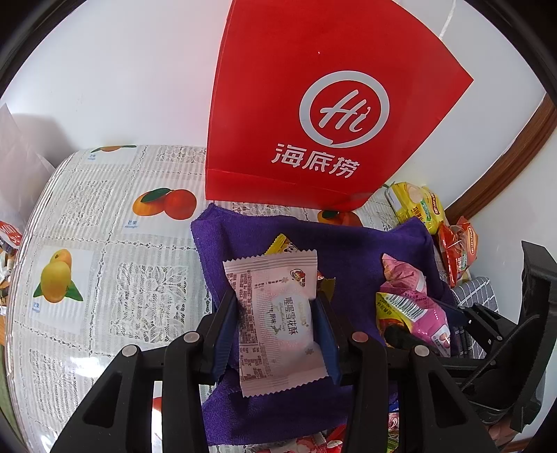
The estimated depth of the pale pink snack packet seen at (279, 321) from the camera is 102 millimetres.
Of point (346, 368) and the purple towel seen at (348, 251), the camera is closer to point (346, 368).
Out of point (240, 178) and point (371, 85), closest to the camera is point (371, 85).
In this photo, of point (385, 132) and point (266, 347), the one closer to the camera is point (266, 347).
Along the camera's viewing axis, point (304, 311) is 105 millimetres out.
